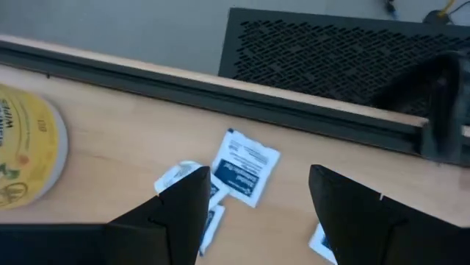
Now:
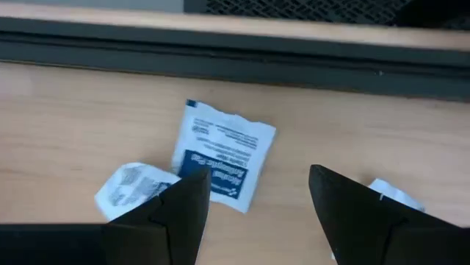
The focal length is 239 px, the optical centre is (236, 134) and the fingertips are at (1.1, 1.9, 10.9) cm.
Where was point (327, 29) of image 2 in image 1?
[326, 101]
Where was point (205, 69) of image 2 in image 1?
[244, 111]
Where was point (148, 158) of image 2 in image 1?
[197, 161]
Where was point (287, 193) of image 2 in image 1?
[285, 197]
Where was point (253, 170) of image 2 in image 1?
[262, 178]
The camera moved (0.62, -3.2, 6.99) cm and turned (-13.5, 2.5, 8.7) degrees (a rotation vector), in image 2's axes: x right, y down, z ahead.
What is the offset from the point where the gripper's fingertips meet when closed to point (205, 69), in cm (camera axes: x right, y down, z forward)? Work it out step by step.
Match in image 1: (244, 111)
Lens distortion: small
Without the rotation = (244, 111) rotated by (13.5, -2.5, -8.7) degrees = (226, 52)
Parallax in x = 226 - 205 = 21 px
Pixels from centre = 226 - 236 = -10 px
Depth = (focal length * move right - pixels from centre * move ahead) / parallax = (239 * 0.62 - (-10) * 6.99) / 21 = (148.18 - (-69.9)) / 21 = 218.08 / 21 = 10.4 cm
Right of the camera = (x - centre x) * depth / focal length = (205 - 236) * 10.4 / 239 = -1.3 cm
Down from the camera = (y - centre y) * depth / focal length = (69 - 134) * 10.4 / 239 = -2.8 cm
From the fingertips = (right, down, depth) - fingertips = (-1.3, -2.8, 10.4) - (1.1, 1.9, 10.9) = (-2.4, -4.7, -0.5) cm
Between the fingers? no
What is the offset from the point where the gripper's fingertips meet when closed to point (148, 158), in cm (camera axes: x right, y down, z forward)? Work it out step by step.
Match in image 1: (197, 161)
Lens distortion: small
Without the rotation = (197, 161) rotated by (13.5, -2.5, -8.7) degrees = (187, 111)
Parallax in y = 111 - 158 = -47 px
Pixels from centre = 111 - 134 = -23 px
Depth = (focal length * move down - pixels from centre * move ahead) / parallax = (239 * (-3.2) - (-23) * 6.99) / (-47) = (-764.8 - (-160.77)) / (-47) = -604.03 / (-47) = 12.9 cm
Right of the camera = (x - centre x) * depth / focal length = (148 - 236) * 12.9 / 239 = -4.7 cm
Down from the camera = (y - centre y) * depth / focal length = (158 - 134) * 12.9 / 239 = 1.3 cm
From the fingertips = (right, down, depth) - fingertips = (-4.7, 1.3, 12.9) - (1.1, 1.9, 10.9) = (-5.8, -0.6, 2.0) cm
Between the fingers? no
